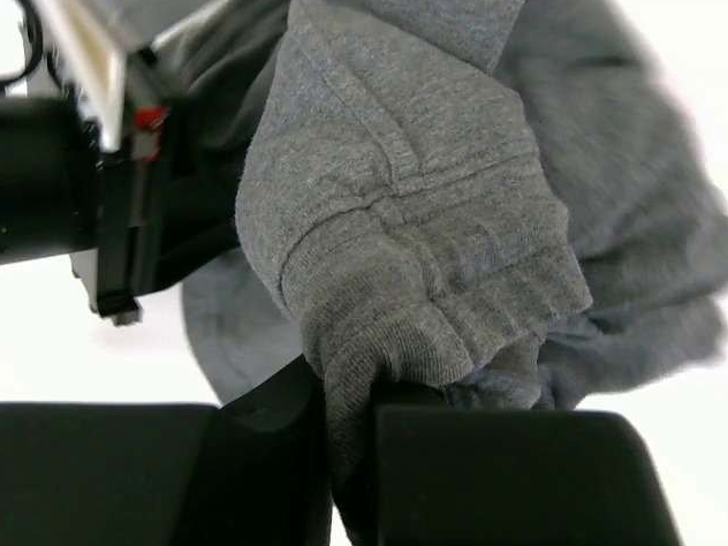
please estimate depth for the shorts at (x=434, y=259)
Answer in a sentence.
=> The shorts at (x=434, y=259) sit about 0.110 m away.
Please tell me whether the point at (x=706, y=452) or the point at (x=60, y=182) is farther from the camera. Tell me briefly.
=> The point at (x=706, y=452), I'd say.
How far off is the point at (x=131, y=480) from whoever took this picture? Answer in a sentence.
=> The depth is 0.031 m.
quick q: the point at (x=412, y=167) under 0.19 m from the cam?
=> yes
Compare the point at (x=334, y=209) with the point at (x=78, y=381): which one is closer to the camera? Tell me briefly.
=> Looks like the point at (x=334, y=209).
Depth of the point at (x=308, y=321) from the viewer? Answer in a sentence.
=> It's roughly 0.102 m from the lens.
How far is the shorts at (x=434, y=259) to the point at (x=131, y=480)? Tell me briefly.
=> 0.088 m or so.
